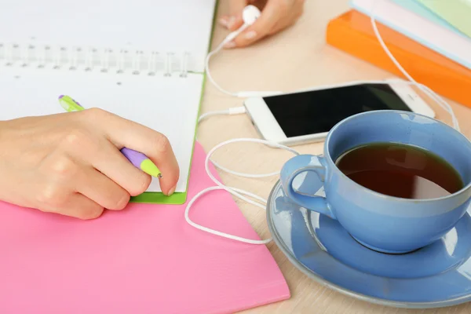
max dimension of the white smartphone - 4.6 in
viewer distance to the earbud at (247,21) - 26.0 in
